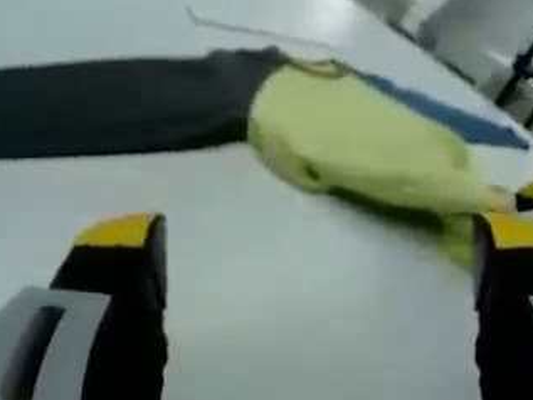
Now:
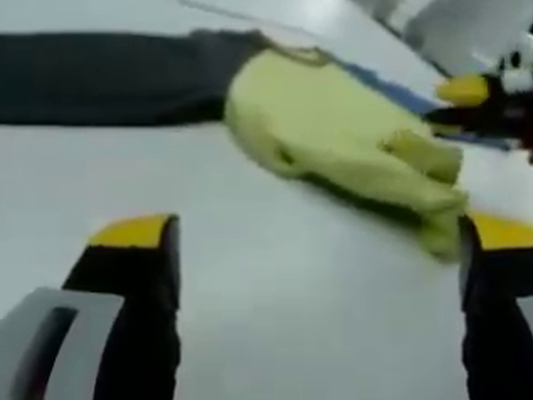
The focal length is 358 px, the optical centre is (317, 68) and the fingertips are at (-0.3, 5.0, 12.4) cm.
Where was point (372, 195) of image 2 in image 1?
[395, 203]
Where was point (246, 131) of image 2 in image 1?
[271, 150]
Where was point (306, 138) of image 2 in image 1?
[329, 152]
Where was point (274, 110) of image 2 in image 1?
[296, 126]
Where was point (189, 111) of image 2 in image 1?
[212, 134]
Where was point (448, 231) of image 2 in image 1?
[466, 233]
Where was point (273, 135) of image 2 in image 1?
[297, 152]
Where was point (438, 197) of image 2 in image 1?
[459, 201]
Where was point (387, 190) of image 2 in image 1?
[410, 198]
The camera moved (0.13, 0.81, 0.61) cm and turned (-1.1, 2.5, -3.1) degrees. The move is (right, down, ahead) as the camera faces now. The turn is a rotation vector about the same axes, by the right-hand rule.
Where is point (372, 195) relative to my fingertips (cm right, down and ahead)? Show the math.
In image 1: (395, 203)
Lens distortion: too large to triangulate
Estimated depth ≈ 26.8 cm
Right of the camera ≈ 4.4 cm
Down from the camera ≈ 10.1 cm
Offset = (right, down, depth) − fingertips = (4.4, 10.1, 26.8) − (-0.3, 5.0, 12.4) = (4.7, 5.1, 14.4) cm
Would the fingertips close on that exact spot? no
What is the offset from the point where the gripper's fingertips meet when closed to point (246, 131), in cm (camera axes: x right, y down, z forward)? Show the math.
In image 1: (271, 150)
Lens distortion: small
With the camera's turn undone = (271, 150) rotated by (1.1, -2.5, 3.1) degrees = (251, 140)
Disparity in y = 140 − 131 = 9 px, too small to triangulate
Estimated depth ≈ 28.1 cm
Right of the camera ≈ -5.7 cm
Down from the camera ≈ 5.1 cm
Offset = (right, down, depth) − fingertips = (-5.7, 5.1, 28.1) − (-0.3, 5.0, 12.4) = (-5.4, 0.1, 15.7) cm
Would the fingertips close on that exact spot? no
